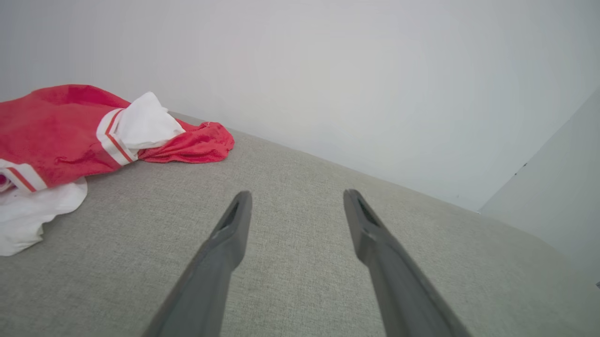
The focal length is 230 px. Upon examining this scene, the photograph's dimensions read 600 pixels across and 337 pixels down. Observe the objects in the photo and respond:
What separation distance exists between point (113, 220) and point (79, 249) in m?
0.036

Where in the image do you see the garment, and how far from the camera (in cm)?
(56,131), 22.5 cm

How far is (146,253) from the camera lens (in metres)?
0.199

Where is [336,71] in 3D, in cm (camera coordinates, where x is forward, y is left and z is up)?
(52.2, -8.0, 20.4)

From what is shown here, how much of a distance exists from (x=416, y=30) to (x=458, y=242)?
425mm

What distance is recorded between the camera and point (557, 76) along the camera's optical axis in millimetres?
520

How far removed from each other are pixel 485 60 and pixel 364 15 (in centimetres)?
29.7

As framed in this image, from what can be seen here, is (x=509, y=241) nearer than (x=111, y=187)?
No

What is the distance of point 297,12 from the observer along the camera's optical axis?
46.6 cm

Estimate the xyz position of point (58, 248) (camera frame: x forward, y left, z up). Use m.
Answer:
(0.182, 0.205, -0.075)

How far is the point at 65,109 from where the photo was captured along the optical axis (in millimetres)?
252

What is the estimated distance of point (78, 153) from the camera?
0.726ft

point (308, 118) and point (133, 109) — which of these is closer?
point (133, 109)

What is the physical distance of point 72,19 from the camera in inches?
18.19

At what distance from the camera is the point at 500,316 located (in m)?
0.257

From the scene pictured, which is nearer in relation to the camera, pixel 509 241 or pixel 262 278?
pixel 262 278

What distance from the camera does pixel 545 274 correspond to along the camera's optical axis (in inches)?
13.94

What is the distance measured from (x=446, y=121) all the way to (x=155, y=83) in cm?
72.4
